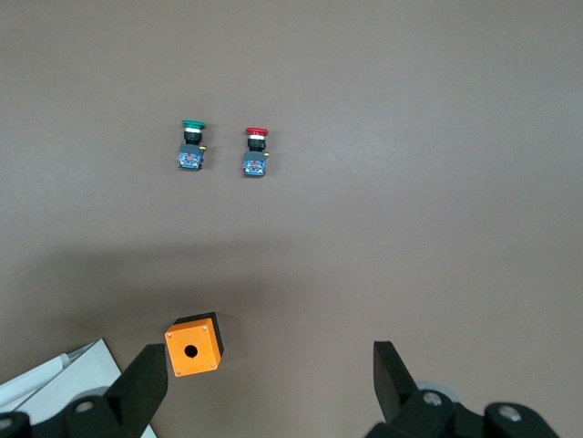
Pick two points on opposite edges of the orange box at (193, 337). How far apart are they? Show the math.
Real size ~ 9.3 cm
Endpoints: (189, 317), (200, 371)
Size in the image = sqrt((200 - 189)**2 + (371 - 317)**2) = 55 px
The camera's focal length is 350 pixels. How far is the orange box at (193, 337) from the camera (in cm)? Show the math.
Distance from the camera = focal length * real size / size in the image = 350 * 9.3 / 55 = 59.2 cm
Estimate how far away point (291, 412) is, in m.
0.66
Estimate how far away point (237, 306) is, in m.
0.63
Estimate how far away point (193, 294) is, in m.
0.63
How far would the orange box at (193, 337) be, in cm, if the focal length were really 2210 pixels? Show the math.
Distance from the camera = focal length * real size / size in the image = 2210 * 9.3 / 55 = 373.7 cm
